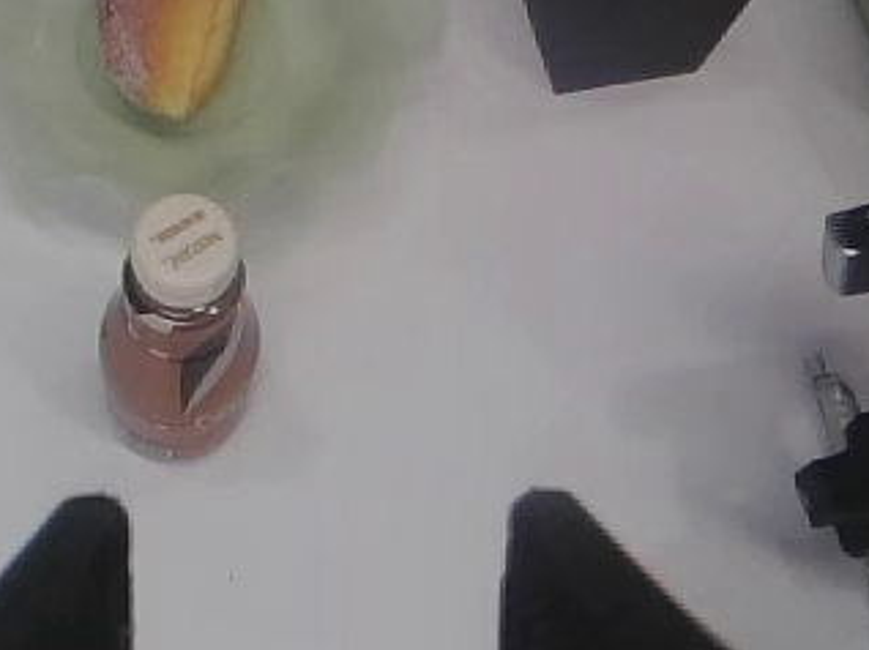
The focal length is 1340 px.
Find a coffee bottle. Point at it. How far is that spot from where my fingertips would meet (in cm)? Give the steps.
Where the fingertips would meet: at (320, 590), depth ≈ 12.0 cm
Coffee bottle: at (181, 323), depth ≈ 40.9 cm
Forward = object depth - fingertip depth = 40.9 - 12.0 = 28.9 cm
Right of the fingertips ≈ -3.7 cm
Down from the fingertips ≈ -0.5 cm
Total distance = sqrt(forward^2 + right^2 + down^2) = sqrt(28.9^2 + (-3.7)^2 + (-0.5)^2) = 29.1 cm
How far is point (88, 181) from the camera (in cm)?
56.5
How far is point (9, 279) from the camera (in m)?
0.555
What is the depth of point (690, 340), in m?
0.571
